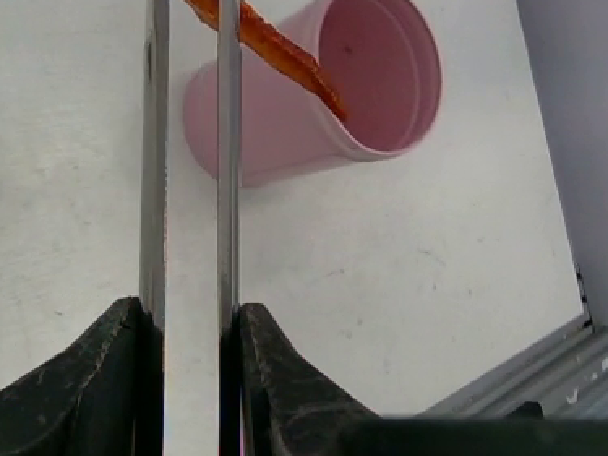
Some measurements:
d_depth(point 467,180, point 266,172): 22.7 cm
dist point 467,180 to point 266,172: 29.6 cm
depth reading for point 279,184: 52.7 cm
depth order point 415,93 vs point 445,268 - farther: point 445,268
